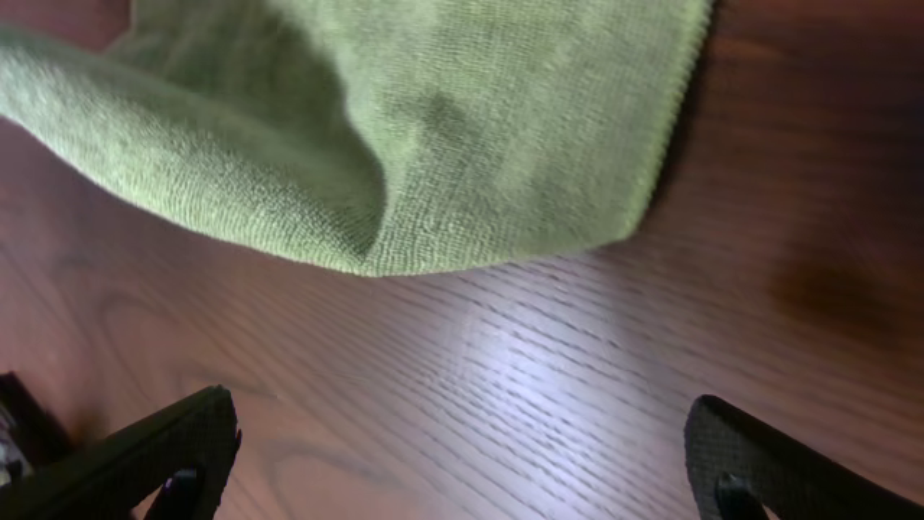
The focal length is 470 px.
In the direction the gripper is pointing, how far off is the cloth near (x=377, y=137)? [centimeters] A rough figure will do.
9 centimeters

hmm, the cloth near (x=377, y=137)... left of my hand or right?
Left

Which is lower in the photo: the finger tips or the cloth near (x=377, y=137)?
The finger tips

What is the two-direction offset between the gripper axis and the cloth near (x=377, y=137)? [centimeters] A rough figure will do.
Left 3 centimeters / up 4 centimeters

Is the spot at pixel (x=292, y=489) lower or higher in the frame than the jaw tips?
Lower

